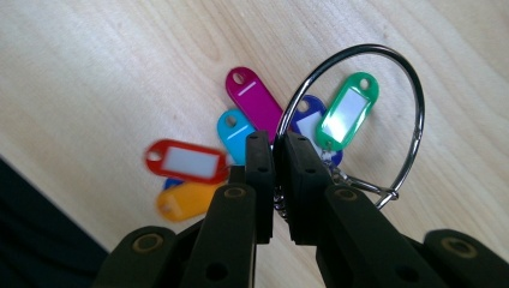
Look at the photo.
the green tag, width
2.0 cm.
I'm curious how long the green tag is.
4.9 cm.
